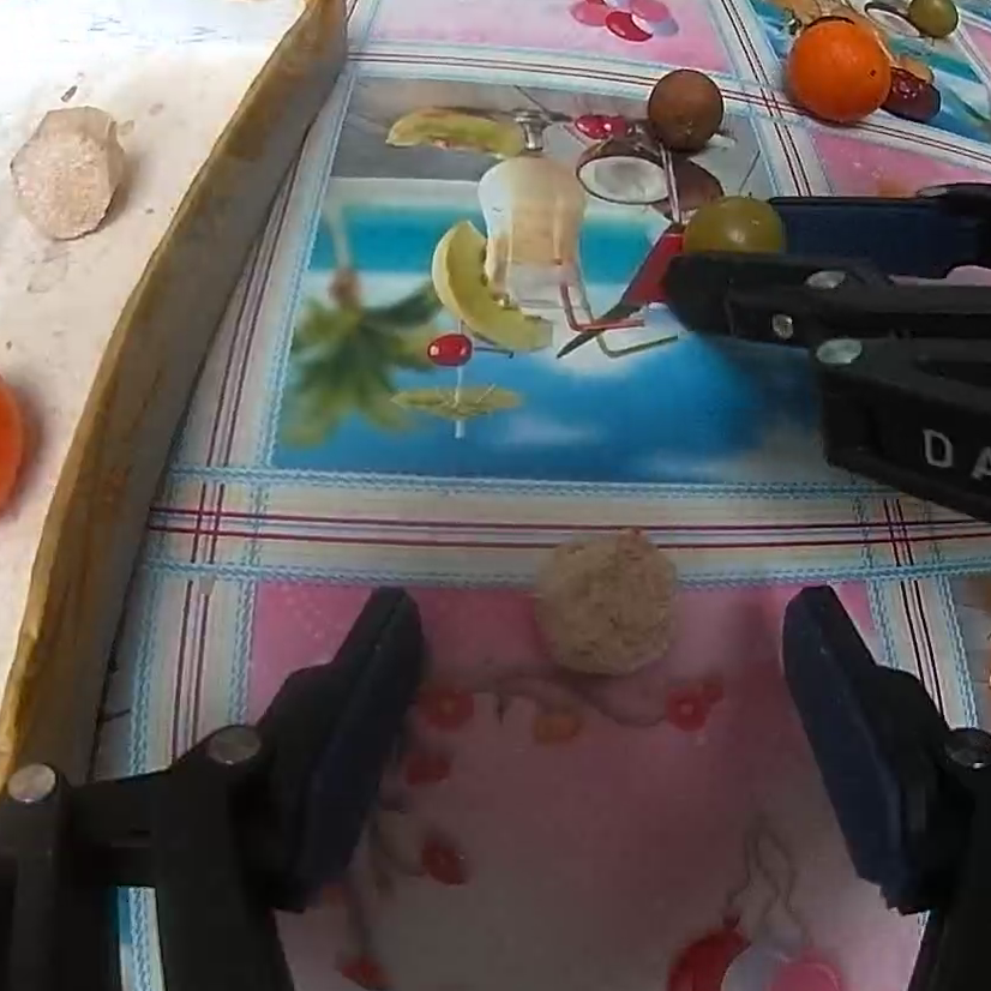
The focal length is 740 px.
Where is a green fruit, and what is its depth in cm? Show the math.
Pixel: (733, 223)
Opposite edges: (686, 224), (781, 224)
Size in pixels = 781 - 686 = 95 px
Actual size ≈ 2.3 cm
Depth = focal length × actual size / size in pixels = 740 × 2.3 / 95 = 17.9 cm
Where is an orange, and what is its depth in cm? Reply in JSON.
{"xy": [834, 72], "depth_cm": 21.1}
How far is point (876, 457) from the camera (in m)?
0.097
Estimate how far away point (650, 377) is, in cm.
16.3
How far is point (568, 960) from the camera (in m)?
0.098
